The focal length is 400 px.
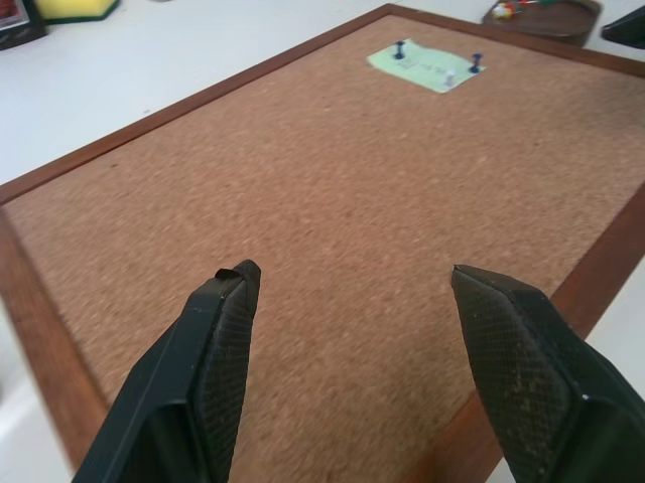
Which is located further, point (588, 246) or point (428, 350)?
point (588, 246)

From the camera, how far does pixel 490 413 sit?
85 millimetres

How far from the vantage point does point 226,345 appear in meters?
0.07

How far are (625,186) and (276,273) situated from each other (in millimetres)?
181

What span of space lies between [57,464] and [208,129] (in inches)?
8.17

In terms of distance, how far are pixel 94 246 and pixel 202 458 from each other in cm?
18.0

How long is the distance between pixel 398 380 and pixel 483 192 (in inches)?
4.44

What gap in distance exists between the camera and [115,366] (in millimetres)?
160

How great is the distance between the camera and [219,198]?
0.732 ft

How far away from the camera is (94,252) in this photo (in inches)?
8.09

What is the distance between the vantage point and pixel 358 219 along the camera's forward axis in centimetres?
20.2

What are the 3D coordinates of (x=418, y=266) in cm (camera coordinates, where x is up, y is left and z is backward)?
(-1.0, -4.3, -17.9)

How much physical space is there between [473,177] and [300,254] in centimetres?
10.3

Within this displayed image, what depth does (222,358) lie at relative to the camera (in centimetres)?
7.3

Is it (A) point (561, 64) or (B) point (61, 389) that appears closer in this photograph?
(B) point (61, 389)

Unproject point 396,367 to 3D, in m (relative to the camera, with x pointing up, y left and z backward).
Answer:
(-0.046, -0.027, -0.149)

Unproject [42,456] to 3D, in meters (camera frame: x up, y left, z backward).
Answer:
(-0.079, 0.104, -0.146)

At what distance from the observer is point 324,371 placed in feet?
0.49

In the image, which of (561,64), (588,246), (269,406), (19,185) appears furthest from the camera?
(561,64)

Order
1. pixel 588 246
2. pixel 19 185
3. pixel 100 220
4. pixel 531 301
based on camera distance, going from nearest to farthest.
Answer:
pixel 531 301 → pixel 588 246 → pixel 100 220 → pixel 19 185

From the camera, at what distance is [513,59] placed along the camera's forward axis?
0.30 metres

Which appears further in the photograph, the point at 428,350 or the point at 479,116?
the point at 479,116

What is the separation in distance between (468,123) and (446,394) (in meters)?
0.17
